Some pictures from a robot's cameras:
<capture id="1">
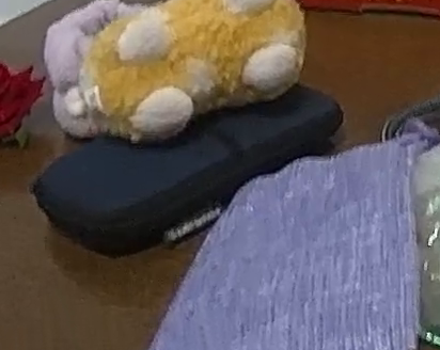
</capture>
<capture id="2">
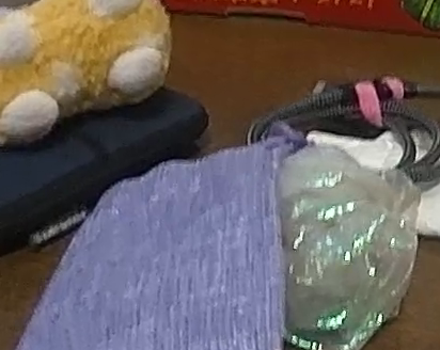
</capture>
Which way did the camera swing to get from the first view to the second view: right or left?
right
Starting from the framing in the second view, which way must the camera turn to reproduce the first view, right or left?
left
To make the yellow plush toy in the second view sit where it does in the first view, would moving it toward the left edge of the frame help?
no
